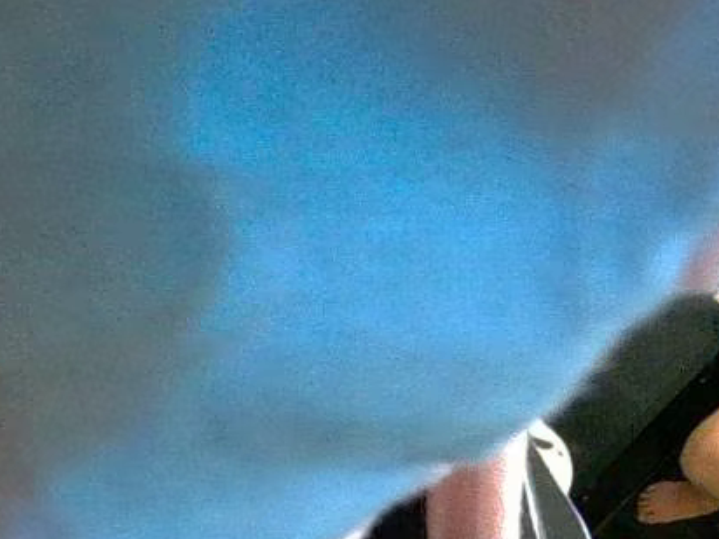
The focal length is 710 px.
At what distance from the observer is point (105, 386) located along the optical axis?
0.04m

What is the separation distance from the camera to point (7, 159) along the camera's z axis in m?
0.04

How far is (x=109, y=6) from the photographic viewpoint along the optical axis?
0.128 feet

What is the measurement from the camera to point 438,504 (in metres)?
0.06

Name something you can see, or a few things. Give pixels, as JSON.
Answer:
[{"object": "fabric", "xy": [246, 232]}]

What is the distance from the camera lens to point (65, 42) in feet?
0.13

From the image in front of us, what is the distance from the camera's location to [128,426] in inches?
1.75

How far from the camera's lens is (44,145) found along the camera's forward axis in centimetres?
4.0

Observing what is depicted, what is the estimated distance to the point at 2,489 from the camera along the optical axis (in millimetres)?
44
